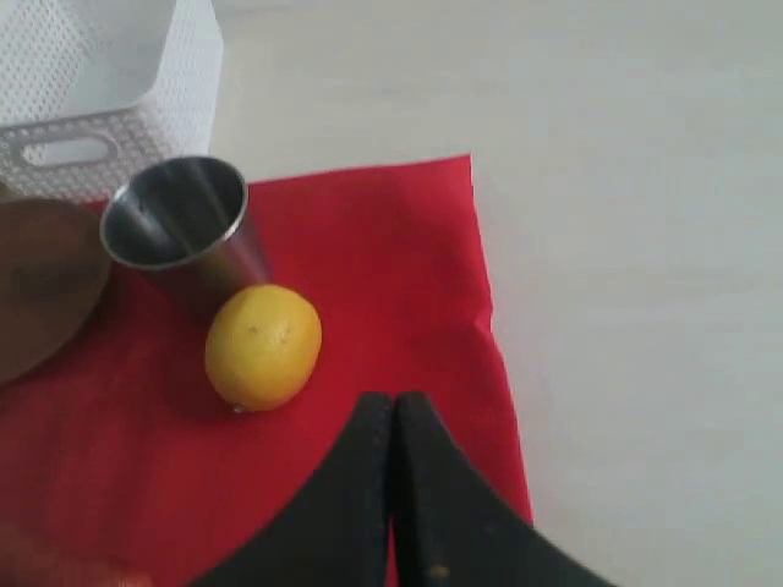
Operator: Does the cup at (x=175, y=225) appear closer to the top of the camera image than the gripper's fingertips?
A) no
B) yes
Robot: B
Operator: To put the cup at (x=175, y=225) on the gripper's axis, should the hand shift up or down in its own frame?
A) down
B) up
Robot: A
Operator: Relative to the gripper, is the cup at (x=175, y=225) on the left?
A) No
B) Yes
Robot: B
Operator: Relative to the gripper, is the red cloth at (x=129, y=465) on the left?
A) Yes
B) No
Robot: A
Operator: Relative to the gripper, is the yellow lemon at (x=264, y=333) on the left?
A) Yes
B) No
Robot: A
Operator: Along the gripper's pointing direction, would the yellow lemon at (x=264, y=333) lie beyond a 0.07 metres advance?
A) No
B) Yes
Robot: B
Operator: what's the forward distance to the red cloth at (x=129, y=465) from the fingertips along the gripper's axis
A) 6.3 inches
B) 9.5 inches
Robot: A
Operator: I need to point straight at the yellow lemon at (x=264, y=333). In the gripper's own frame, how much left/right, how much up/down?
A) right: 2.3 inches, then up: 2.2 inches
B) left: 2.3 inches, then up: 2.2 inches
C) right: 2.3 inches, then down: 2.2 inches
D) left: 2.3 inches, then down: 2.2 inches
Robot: D
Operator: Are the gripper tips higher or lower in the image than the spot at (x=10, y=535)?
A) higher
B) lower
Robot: A
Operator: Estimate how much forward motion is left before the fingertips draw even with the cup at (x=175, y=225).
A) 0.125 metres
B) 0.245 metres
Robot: B
